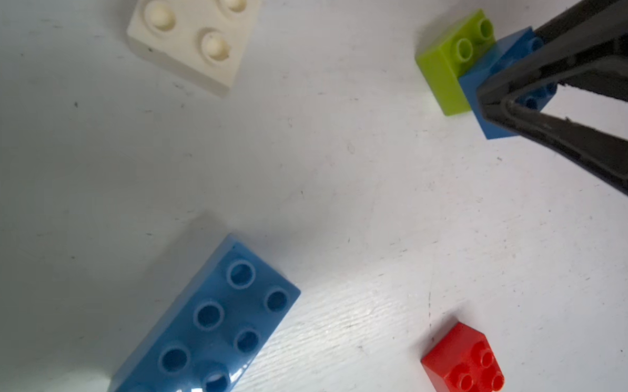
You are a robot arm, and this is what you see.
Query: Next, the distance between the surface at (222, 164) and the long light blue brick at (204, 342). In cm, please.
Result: That's roughly 6.1 cm.
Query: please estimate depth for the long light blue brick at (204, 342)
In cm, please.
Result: Roughly 12.3 cm from the viewpoint.
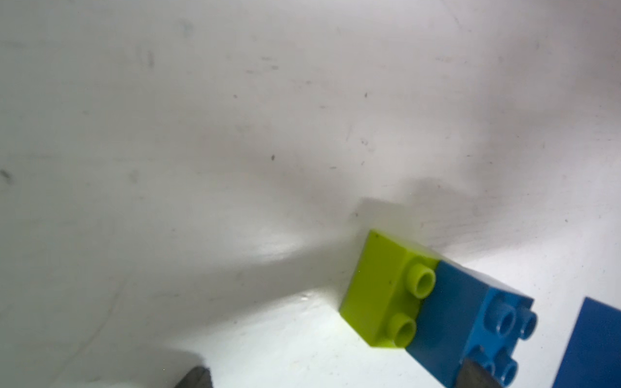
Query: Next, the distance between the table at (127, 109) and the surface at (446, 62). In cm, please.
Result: That's roughly 9.4 cm.
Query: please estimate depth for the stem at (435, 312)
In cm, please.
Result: Roughly 10.0 cm from the viewpoint.
